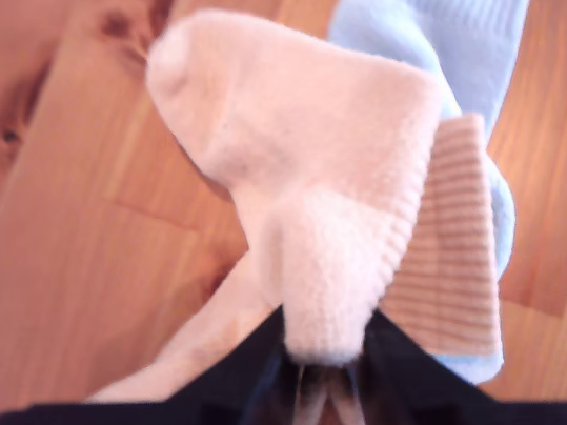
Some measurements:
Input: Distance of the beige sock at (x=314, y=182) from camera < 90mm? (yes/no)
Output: No
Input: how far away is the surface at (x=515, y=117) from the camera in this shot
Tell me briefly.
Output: 174mm from the camera.
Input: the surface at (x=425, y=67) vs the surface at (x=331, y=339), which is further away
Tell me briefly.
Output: It's the surface at (x=425, y=67).
